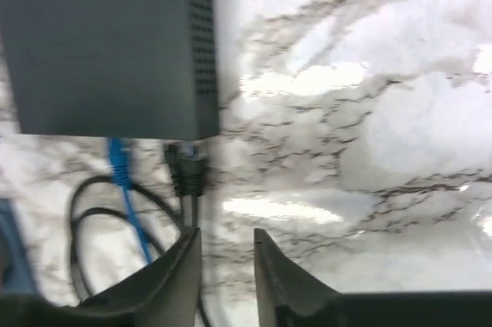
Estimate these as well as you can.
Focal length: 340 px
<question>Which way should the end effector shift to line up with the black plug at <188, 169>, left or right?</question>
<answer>For the black plug at <188, 169>, it's left.</answer>
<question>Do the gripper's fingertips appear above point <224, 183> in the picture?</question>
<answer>No.</answer>
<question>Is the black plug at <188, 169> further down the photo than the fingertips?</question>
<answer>No.</answer>
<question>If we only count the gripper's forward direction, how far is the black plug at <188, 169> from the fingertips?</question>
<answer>The black plug at <188, 169>: 5.1 centimeters.</answer>
